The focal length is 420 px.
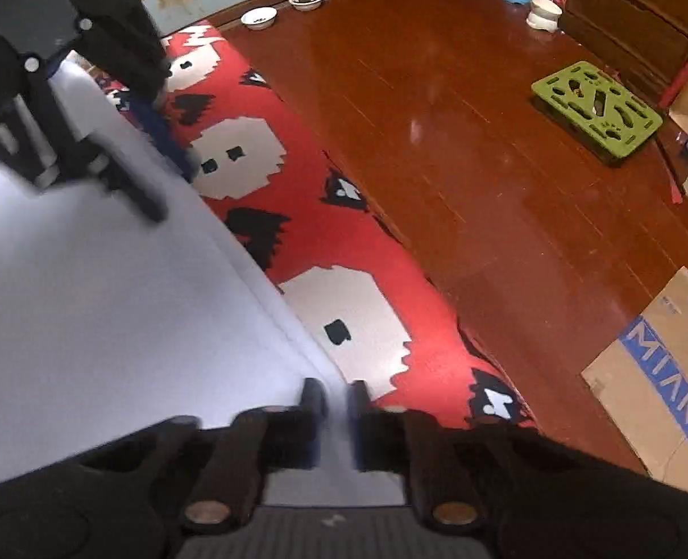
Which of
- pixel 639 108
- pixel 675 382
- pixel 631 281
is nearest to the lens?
pixel 675 382

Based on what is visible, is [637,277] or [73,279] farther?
[637,277]

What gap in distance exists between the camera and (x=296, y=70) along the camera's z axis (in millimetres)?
1105

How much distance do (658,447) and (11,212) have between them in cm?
93.2

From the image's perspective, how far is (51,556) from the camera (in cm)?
3.9

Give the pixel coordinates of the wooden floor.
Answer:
[490, 141]

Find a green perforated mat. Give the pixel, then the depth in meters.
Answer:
(596, 110), 0.885 meters

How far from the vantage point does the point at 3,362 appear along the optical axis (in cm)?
16.4

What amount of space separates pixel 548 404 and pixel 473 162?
1.777 ft

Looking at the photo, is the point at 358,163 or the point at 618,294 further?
the point at 358,163

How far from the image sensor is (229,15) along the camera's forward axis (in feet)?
4.155

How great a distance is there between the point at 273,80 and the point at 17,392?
1122 millimetres

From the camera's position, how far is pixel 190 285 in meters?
0.178

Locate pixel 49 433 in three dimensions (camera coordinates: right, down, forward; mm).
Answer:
(-137, 71, 151)

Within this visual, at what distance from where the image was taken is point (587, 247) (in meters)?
0.776

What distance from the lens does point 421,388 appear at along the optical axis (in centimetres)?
17.8

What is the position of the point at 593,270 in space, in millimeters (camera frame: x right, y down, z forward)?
(505, -19, 750)

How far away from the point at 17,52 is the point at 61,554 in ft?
0.693

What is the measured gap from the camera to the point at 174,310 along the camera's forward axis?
0.571 ft
